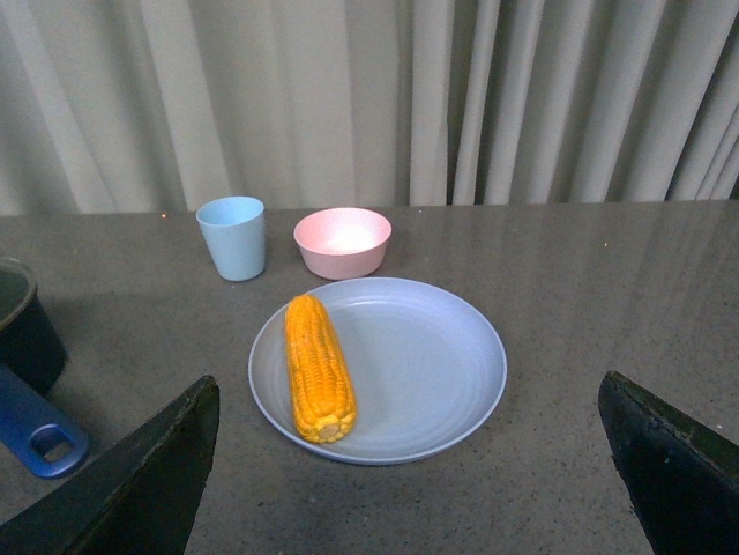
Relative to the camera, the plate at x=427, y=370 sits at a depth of 0.411 meters.
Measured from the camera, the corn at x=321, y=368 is 0.358 meters away.
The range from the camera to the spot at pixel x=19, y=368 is 0.362 meters.
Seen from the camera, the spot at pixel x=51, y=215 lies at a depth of 0.695 meters.
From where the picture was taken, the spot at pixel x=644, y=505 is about 0.085 meters away.
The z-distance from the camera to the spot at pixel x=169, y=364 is 0.428 meters.
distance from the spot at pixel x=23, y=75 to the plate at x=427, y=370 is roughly 0.649 meters
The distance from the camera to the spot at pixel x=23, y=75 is 0.604 meters.
